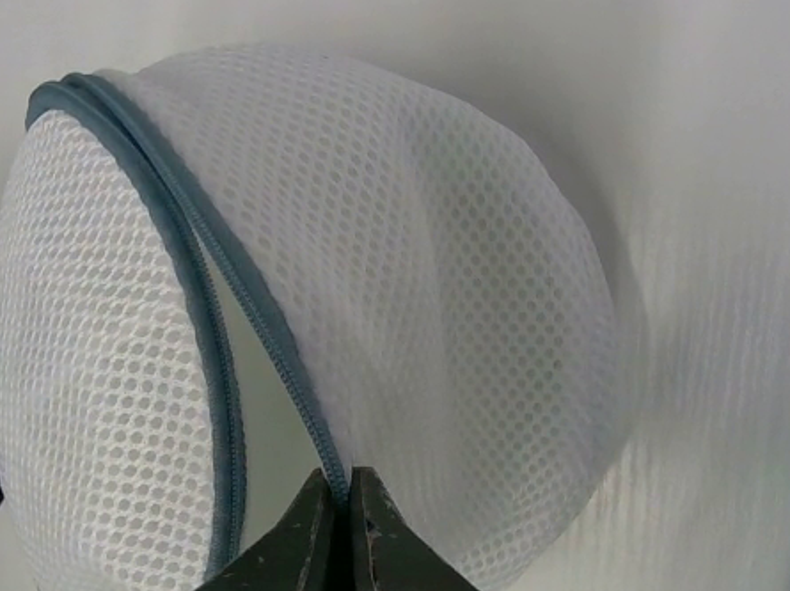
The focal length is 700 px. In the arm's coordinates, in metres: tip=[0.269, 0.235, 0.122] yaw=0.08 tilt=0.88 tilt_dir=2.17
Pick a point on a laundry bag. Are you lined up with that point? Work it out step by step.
Laundry bag: at (410, 272)
Spot straight below the gripper: (504, 408)
Offset right in the image ~ 0.009 m (measured in the arm's xy plane; from this camera angle, the point appears left of the landing spot)
Offset up in the image ~ 0.044 m
Image right, in the arm's axes = (cos(yaw), sin(yaw)) = (cos(0.08), sin(0.08)) = (0.997, 0.080)
Image up, in the arm's axes = (-sin(yaw), cos(yaw)) = (-0.080, 0.997)
Move = offset right * image right + offset up * image up = 0.009 * (0.997, 0.080) + 0.044 * (-0.080, 0.997) = (0.005, 0.045) m
New position = tip + move = (0.269, 0.235) + (0.005, 0.045) = (0.274, 0.280) m
Distance to move = sqrt(0.005**2 + 0.045**2) = 0.045 m
Lined up (within 0.02 m)? 0.045 >= 0.02, so no
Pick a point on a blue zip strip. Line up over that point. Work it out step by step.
Blue zip strip: at (238, 268)
Spot straight below the gripper: (504, 408)
Offset right in the image ~ -0.006 m
Offset up in the image ~ 0.044 m
Image right, in the arm's axes = (cos(yaw), sin(yaw)) = (cos(0.08), sin(0.08)) = (0.997, 0.080)
Image up, in the arm's axes = (-sin(yaw), cos(yaw)) = (-0.080, 0.997)
Move = offset right * image right + offset up * image up = -0.006 * (0.997, 0.080) + 0.044 * (-0.080, 0.997) = (-0.010, 0.043) m
New position = tip + move = (0.269, 0.235) + (-0.010, 0.043) = (0.259, 0.278) m
Distance to move = sqrt((-0.010)**2 + 0.043**2) = 0.044 m
Lined up already (within 0.02 m)? 0.044 >= 0.02, so no
